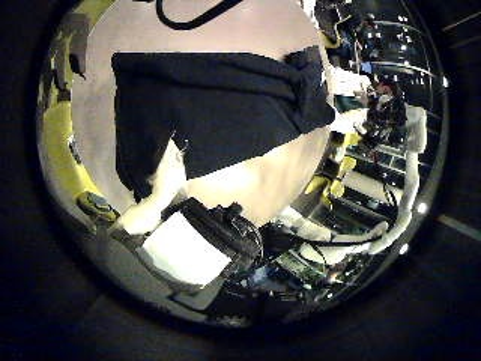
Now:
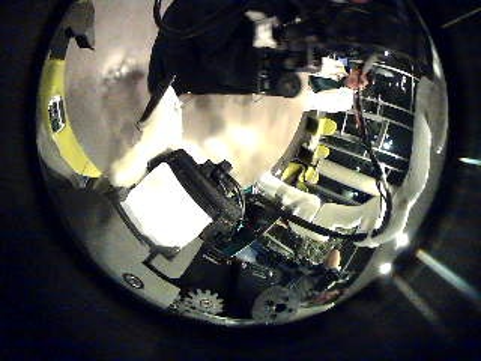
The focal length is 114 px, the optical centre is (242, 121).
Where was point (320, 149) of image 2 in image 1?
[347, 161]
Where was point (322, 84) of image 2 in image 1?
[347, 104]
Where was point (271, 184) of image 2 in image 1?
[288, 215]
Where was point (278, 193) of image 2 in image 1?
[294, 225]
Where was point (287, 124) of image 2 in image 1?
[309, 163]
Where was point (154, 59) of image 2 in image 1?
moved
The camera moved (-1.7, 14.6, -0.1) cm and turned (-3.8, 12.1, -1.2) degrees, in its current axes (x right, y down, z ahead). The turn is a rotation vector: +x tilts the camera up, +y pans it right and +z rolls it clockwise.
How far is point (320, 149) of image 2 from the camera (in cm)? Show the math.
In image 1: (347, 161)
Lens distortion: too large to triangulate
Estimated depth: about 292.0 cm
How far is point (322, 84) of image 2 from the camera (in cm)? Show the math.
In image 1: (347, 104)
Lens distortion: too large to triangulate
Estimated depth: about 80.3 cm
